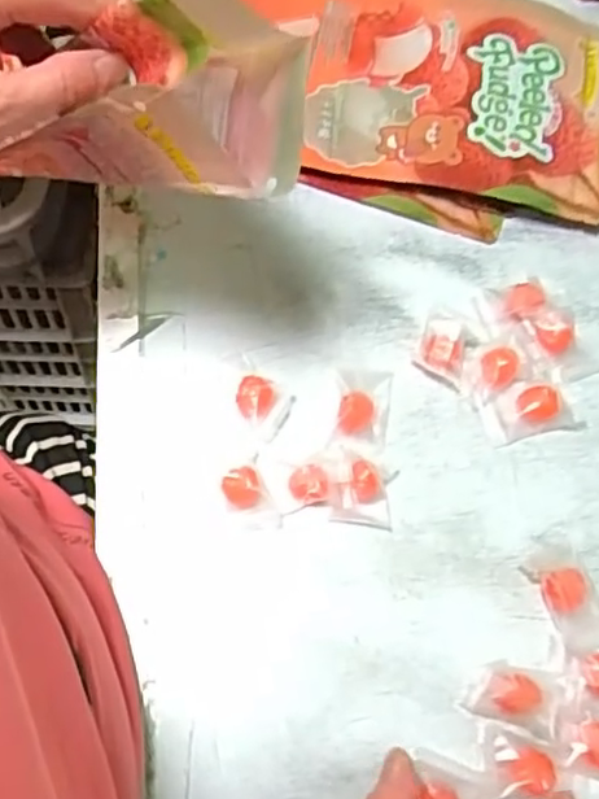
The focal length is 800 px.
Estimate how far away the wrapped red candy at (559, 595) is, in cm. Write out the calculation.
Edges: (542, 547), (589, 633)
True size ~ 5.0 cm
Size in the image = sqrt((589 - 542)**2 + (633 - 547)**2) = 98 px
Distance from the camera = focal length * true size / size in the image = 800 * 5.0 / 98 = 40.8 cm
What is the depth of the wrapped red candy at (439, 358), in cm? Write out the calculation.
Edges: (456, 319), (457, 391)
True size ~ 4.0 cm
Size in the image = sqrt((457 - 456)**2 + (391 - 319)**2) = 72 px
Distance from the camera = focal length * true size / size in the image = 800 * 4.0 / 72 = 44.4 cm
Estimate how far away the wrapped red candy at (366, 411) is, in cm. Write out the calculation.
Edges: (363, 370), (363, 442)
True size ~ 4.1 cm
Size in the image = 442 - 370 = 72 px
Distance from the camera = focal length * true size / size in the image = 800 * 4.1 / 72 = 45.6 cm
